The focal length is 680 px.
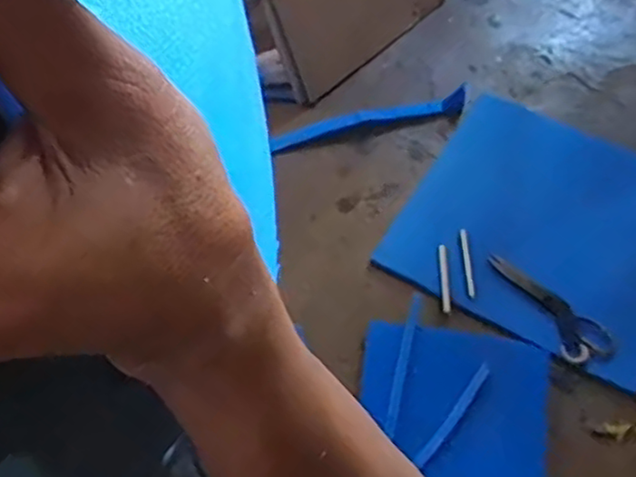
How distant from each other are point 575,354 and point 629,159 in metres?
0.407

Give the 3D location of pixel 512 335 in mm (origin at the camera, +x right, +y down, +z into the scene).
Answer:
(288, 145, 1015)

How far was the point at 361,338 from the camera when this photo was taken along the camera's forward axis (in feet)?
3.401

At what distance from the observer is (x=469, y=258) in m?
1.085

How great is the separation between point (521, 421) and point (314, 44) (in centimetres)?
75.5

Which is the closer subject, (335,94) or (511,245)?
(511,245)

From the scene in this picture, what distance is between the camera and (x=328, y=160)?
121.4cm

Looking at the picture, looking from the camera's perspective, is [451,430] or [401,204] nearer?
[451,430]

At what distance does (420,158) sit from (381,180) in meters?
0.091

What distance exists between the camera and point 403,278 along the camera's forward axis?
1.076m

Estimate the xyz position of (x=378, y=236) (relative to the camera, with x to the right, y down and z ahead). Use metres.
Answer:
(0.102, -0.004, 1.152)

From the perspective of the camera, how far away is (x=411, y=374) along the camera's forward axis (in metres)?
0.963

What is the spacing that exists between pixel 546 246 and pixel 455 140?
0.889 feet

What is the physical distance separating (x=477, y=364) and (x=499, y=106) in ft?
1.741

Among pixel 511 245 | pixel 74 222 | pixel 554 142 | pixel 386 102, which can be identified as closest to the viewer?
pixel 74 222

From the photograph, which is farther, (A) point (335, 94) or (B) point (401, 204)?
(A) point (335, 94)

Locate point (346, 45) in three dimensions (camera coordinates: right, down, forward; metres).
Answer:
(0.054, -0.372, 1.317)

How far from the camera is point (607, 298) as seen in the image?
41.46 inches

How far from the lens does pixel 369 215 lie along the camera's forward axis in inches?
46.10

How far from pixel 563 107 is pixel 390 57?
0.349 m

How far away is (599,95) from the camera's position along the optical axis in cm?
131.1

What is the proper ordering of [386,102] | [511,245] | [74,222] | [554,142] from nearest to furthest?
[74,222] < [511,245] < [554,142] < [386,102]

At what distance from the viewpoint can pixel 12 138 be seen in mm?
132
